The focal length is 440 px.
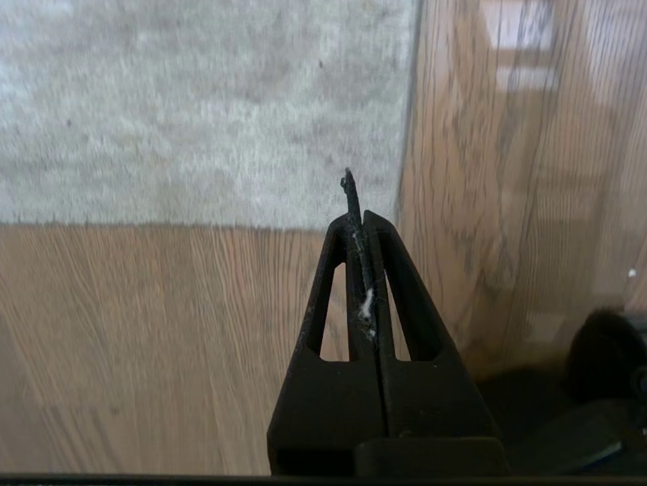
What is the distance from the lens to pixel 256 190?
1.496 ft

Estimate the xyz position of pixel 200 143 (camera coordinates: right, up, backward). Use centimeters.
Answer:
(-12.4, 10.0, -44.3)

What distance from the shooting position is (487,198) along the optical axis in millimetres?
474

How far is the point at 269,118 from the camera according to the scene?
42.9cm

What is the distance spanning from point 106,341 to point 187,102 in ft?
1.11

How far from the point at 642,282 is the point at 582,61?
0.897 ft

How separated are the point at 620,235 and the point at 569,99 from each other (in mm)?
173

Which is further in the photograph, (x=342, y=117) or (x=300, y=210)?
(x=300, y=210)

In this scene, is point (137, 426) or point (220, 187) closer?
point (220, 187)

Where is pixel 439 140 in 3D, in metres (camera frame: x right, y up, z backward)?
(0.119, 0.105, -0.451)

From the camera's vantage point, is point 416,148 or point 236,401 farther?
point 236,401

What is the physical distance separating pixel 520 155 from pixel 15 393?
29.43 inches

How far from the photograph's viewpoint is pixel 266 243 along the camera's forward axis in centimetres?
49.9

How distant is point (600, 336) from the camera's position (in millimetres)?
488

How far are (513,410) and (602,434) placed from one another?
0.17 metres

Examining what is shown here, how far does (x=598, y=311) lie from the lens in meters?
0.53

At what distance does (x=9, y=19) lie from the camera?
402mm

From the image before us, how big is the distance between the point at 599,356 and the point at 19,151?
2.199ft

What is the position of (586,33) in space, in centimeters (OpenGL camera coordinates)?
(24.5, 19.4, -40.5)

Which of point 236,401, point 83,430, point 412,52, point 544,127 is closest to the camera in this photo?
point 412,52

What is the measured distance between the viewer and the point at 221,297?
1.740ft

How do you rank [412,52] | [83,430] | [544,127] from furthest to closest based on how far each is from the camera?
[83,430] > [544,127] > [412,52]

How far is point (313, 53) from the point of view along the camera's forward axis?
404mm
